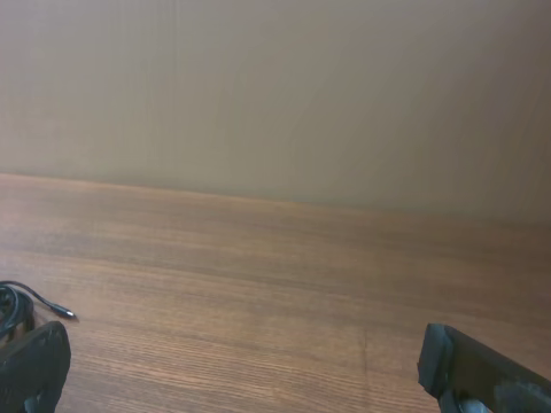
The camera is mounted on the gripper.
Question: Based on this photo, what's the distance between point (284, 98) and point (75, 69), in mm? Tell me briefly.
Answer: They're about 345 millimetres apart.

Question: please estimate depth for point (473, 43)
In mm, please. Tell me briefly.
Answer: 526 millimetres from the camera.

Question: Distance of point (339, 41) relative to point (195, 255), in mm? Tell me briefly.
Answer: roughly 362 millimetres

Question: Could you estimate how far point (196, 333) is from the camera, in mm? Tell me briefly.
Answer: Close to 345 millimetres.

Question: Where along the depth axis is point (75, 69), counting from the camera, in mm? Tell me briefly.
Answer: Around 584 millimetres.

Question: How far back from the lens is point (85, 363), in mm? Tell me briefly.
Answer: Maybe 303 millimetres.

